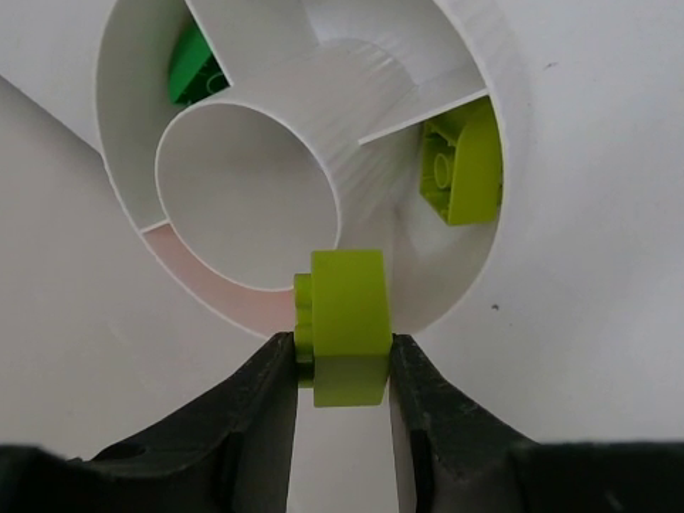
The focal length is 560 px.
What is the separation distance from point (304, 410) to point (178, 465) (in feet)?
0.83

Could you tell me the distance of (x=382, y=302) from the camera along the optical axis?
14.2cm

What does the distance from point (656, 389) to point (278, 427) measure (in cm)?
24.5

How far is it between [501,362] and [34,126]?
308 millimetres

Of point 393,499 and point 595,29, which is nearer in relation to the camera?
point 595,29

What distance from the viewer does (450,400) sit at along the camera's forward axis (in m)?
0.09

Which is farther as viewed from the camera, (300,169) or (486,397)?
(486,397)

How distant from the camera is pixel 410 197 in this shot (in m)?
0.25

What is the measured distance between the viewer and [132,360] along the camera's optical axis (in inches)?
10.90

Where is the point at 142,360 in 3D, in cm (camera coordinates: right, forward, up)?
(-10.0, 28.0, -5.2)

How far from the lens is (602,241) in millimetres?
251

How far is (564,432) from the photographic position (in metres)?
0.31

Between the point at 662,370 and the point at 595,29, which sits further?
the point at 662,370

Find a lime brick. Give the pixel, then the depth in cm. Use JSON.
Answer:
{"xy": [348, 322], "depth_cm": 14.0}

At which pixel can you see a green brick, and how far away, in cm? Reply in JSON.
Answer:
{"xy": [193, 68], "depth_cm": 21.6}

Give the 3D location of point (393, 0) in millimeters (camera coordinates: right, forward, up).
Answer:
(20, 219, 99)

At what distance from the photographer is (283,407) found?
0.11 meters

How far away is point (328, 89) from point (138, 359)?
0.18 m

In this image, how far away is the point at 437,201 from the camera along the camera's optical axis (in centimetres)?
22.0

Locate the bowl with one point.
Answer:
(503, 95)
